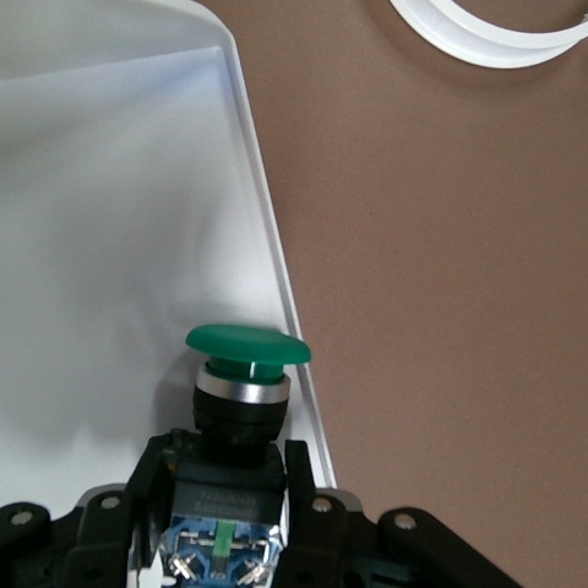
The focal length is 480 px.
In real life, the green-capped button is about 3.6 centimetres long.
The distance between the lens and the green-capped button is 14.2 centimetres.
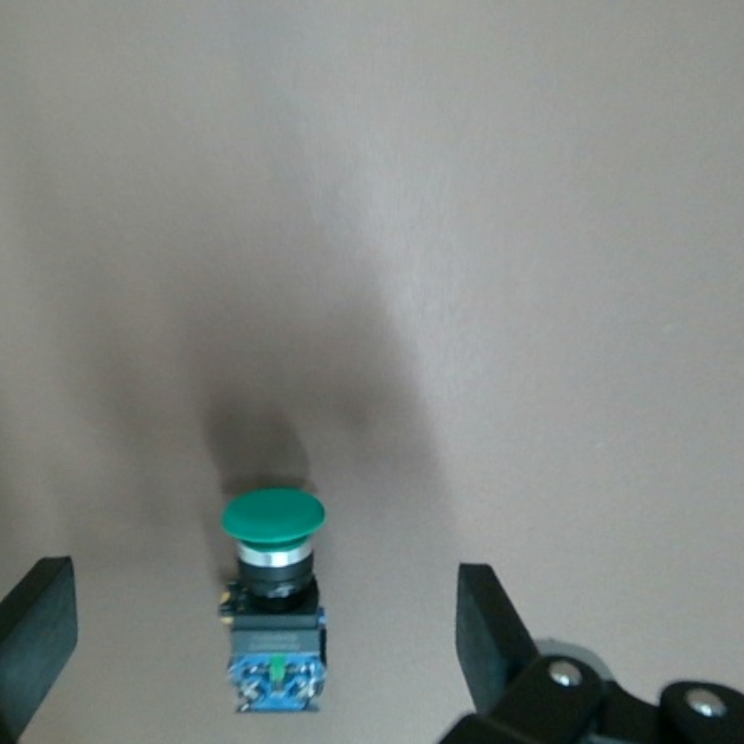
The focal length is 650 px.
The distance between the lens and the green-capped button is 24.3 centimetres.
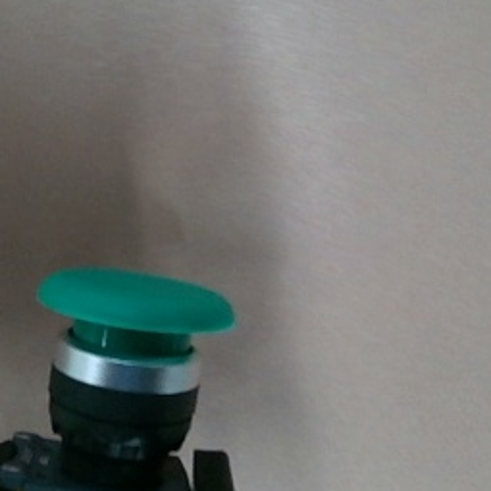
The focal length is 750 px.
The distance between the lens and the green-capped button is 14.0 centimetres.
